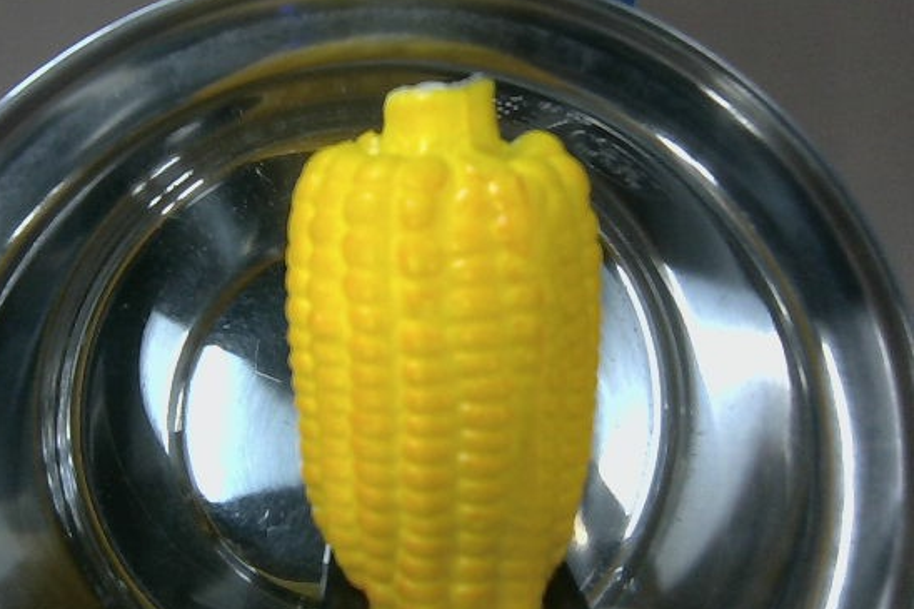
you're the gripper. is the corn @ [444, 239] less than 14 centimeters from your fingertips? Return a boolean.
true

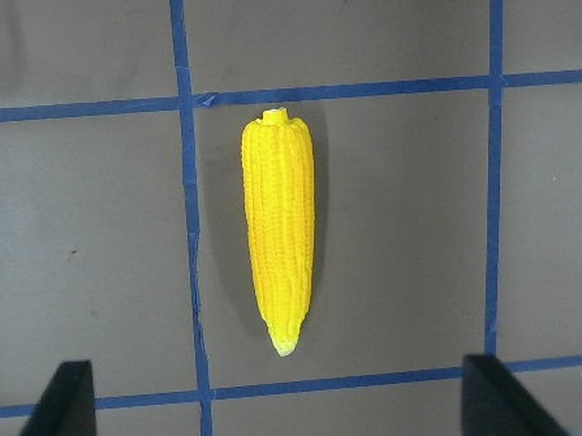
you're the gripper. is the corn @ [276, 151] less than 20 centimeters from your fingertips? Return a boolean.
false

